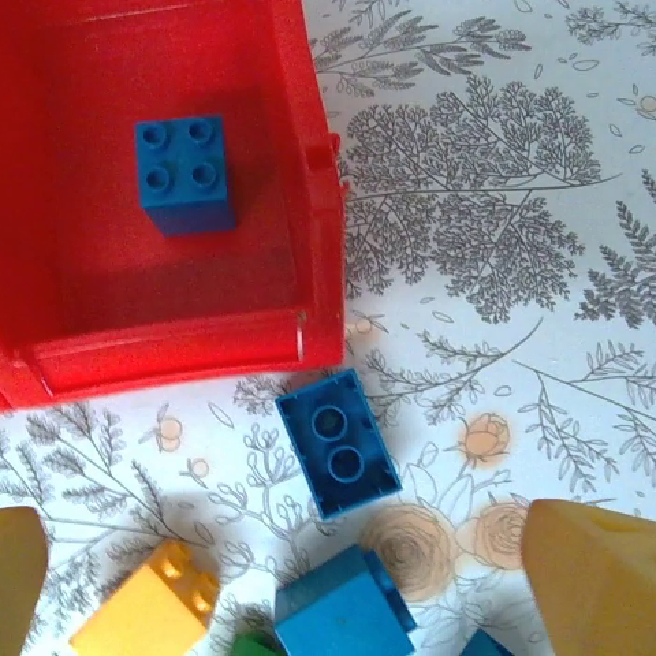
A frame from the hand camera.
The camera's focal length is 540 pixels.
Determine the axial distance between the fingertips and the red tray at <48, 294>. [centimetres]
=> That'd be 12.6 cm.
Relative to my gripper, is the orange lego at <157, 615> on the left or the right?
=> Easy: left.
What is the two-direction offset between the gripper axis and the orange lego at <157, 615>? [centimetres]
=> Shift 4.2 cm left and 9.5 cm down.
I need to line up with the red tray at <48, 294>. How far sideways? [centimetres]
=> My estimate is 9.1 cm left.
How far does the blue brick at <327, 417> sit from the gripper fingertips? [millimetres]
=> Around 111 mm, I'd say.
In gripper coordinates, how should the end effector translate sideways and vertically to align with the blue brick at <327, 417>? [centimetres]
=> Shift 1.8 cm right and 4.5 cm down.
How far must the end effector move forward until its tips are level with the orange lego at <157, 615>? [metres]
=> Around 0.054 m to go.
